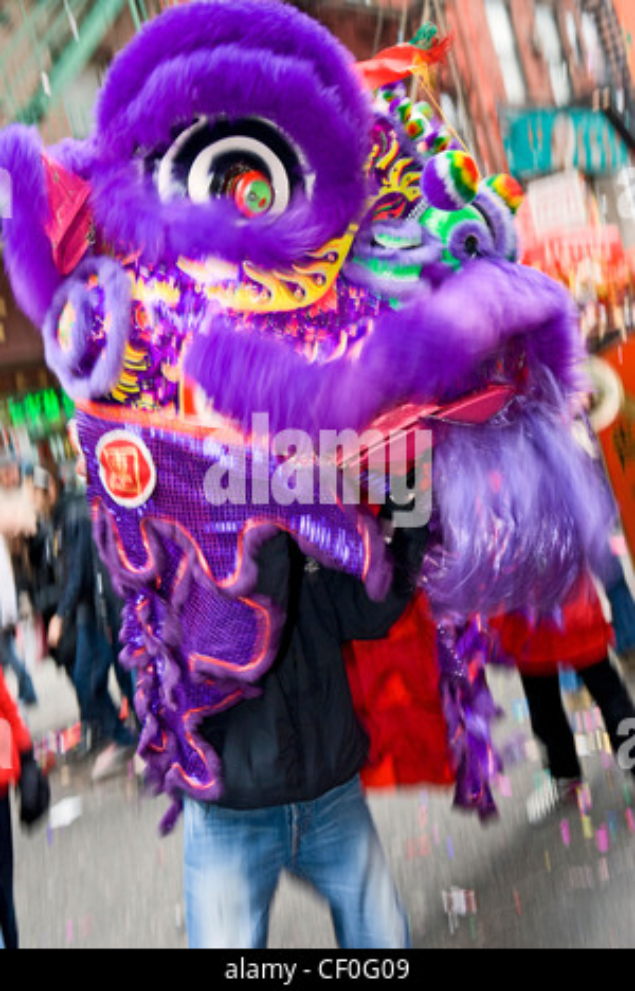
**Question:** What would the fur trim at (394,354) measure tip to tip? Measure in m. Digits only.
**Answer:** 0.72

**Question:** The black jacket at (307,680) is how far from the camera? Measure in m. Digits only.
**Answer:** 2.60

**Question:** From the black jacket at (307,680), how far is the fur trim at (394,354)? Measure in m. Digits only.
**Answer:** 0.79

